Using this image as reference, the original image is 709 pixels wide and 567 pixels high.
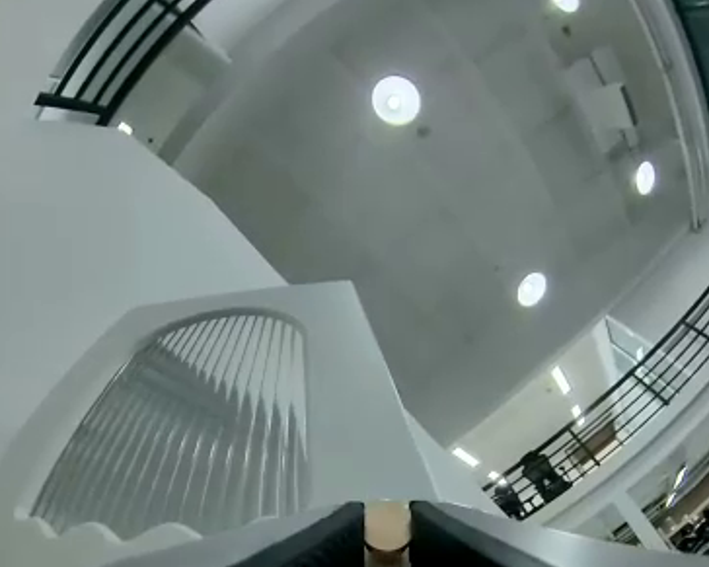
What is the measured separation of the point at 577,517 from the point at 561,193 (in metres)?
5.412

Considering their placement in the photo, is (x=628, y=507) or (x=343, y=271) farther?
(x=343, y=271)

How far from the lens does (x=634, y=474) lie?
2283 millimetres

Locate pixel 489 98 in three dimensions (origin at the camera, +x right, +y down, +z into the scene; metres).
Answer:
(2.004, -3.022, 4.209)

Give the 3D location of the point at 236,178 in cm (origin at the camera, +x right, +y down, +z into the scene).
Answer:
(-177.2, -163.6, 444.4)

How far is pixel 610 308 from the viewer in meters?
4.974

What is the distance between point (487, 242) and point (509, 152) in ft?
5.174

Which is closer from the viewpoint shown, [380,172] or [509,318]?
[380,172]

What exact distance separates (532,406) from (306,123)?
23.831 ft

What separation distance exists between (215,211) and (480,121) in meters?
4.277

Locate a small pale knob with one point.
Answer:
[386,534]

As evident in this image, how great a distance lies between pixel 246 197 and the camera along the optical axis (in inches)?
180.05

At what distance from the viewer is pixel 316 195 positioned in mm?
4692

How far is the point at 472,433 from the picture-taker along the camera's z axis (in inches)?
229.26

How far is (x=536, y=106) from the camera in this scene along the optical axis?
168.23 inches

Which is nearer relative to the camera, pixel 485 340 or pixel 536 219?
pixel 536 219

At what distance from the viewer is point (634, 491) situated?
235.9 centimetres

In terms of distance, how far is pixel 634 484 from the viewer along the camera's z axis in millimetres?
2201
